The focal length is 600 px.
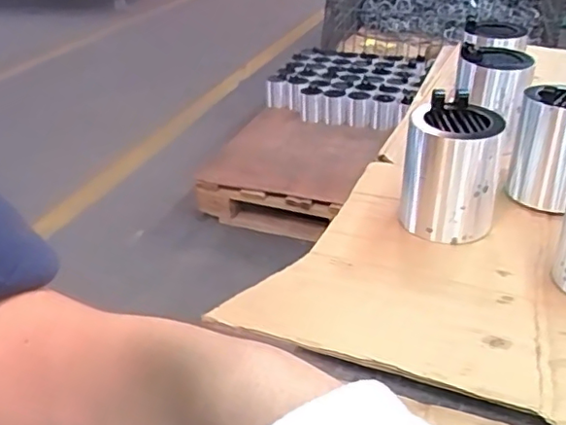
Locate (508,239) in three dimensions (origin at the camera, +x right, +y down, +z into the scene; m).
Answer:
(0.221, 0.026, 0.575)

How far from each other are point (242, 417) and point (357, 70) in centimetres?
251.4

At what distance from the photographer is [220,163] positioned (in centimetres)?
202.1

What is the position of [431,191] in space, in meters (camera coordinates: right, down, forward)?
(0.140, -0.020, 0.554)

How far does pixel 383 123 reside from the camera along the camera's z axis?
2257 mm

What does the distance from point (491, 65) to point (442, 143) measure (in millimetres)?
244

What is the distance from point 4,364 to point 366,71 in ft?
8.04

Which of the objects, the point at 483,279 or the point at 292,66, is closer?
the point at 483,279

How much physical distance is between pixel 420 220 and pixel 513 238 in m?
0.10

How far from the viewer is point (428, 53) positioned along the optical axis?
271.1 cm

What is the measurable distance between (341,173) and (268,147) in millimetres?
416

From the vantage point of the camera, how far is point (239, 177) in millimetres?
1965

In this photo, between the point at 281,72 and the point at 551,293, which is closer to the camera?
the point at 551,293

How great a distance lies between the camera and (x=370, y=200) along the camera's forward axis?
0.65 meters

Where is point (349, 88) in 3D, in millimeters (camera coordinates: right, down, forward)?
(264, -484, 2319)

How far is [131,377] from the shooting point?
176mm

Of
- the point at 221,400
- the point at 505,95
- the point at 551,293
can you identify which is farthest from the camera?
the point at 505,95

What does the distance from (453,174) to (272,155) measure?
5.361 feet

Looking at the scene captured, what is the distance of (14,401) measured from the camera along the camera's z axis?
0.686 ft

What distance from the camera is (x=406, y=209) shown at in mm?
597

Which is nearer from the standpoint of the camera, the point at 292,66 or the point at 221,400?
the point at 221,400

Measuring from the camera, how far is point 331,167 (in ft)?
6.44

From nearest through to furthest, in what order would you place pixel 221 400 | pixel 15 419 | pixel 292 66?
1. pixel 221 400
2. pixel 15 419
3. pixel 292 66
